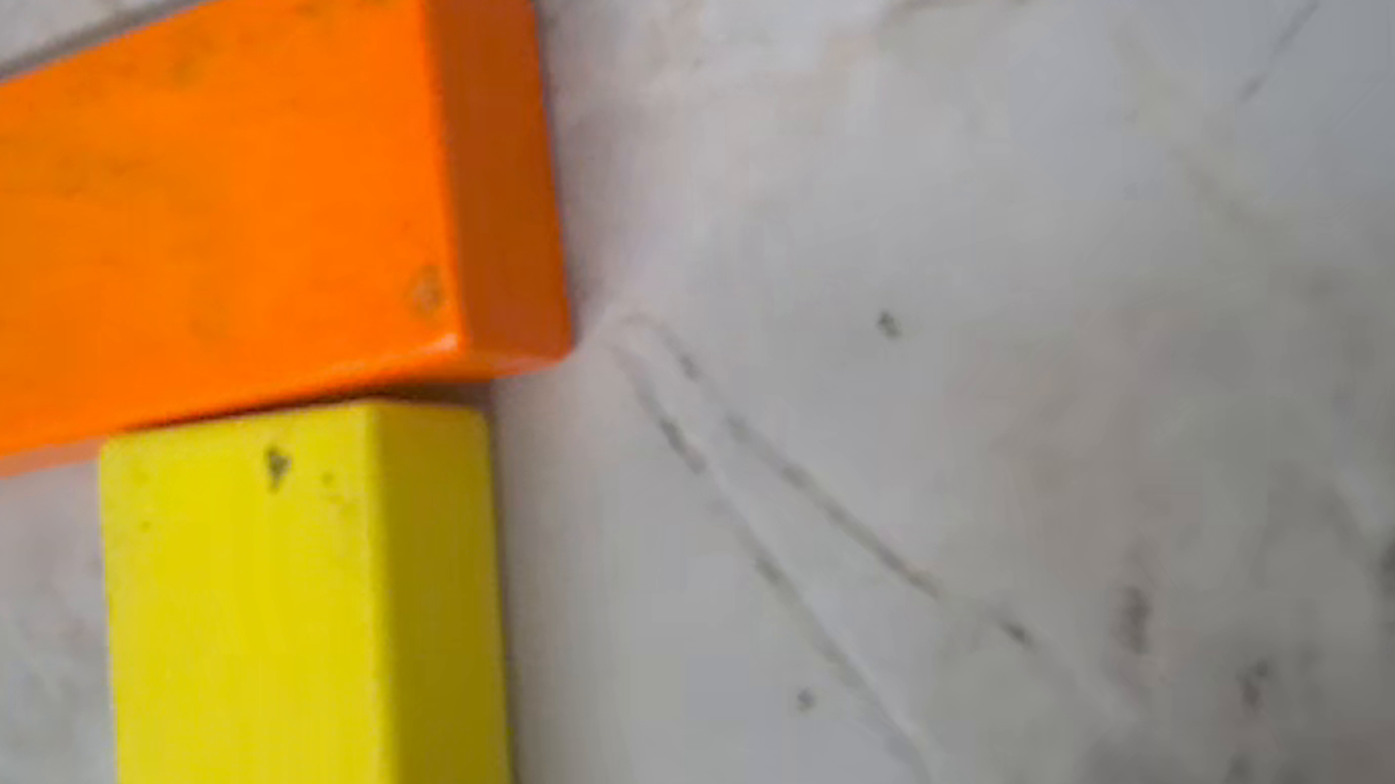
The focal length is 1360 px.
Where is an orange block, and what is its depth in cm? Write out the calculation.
Location: (227, 217)
Edge pixels: (92, 50), (167, 421)
Size in the image = √((167 − 92)² + (421 − 50)²) = 379 px
Actual size ≈ 2.8 cm
Distance from the camera = focal length × actual size / size in the image = 1360 × 2.8 / 379 = 10.0 cm
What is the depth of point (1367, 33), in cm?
8.3
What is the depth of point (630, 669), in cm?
10.5
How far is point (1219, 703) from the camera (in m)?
0.087
